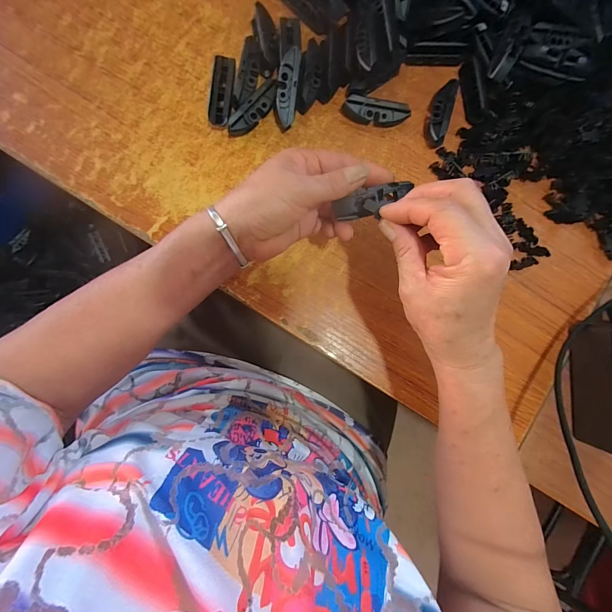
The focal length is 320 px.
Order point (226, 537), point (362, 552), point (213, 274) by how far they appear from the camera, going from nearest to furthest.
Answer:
point (226, 537) < point (362, 552) < point (213, 274)

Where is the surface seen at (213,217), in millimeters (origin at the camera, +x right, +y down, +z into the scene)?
(-71, -68, 242)

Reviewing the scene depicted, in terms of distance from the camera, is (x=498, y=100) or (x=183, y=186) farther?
(x=498, y=100)

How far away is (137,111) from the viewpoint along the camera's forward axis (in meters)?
0.333

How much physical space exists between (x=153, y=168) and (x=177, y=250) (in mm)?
144

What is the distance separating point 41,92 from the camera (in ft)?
1.062

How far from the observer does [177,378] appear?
37.4 centimetres

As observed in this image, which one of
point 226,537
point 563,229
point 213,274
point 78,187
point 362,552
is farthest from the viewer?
point 563,229

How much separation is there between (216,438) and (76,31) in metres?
0.435

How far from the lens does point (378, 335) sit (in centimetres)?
34.2

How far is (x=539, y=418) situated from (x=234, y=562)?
345 millimetres

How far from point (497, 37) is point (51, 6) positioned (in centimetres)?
47.3

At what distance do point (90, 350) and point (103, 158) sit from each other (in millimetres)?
211

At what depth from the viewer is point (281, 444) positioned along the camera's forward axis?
291 mm

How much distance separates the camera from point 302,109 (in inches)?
13.55

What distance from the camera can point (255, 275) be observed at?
0.333 m

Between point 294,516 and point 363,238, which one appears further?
point 363,238

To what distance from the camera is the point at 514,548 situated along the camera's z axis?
0.769 feet

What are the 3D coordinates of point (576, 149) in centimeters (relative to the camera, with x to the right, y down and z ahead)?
(30.4, -17.5, 35.4)

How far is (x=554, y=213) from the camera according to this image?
0.358 meters

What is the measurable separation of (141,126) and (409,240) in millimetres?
303

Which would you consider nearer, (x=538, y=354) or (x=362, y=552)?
(x=362, y=552)

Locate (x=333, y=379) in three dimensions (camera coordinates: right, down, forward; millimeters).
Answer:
(38, 103, 444)
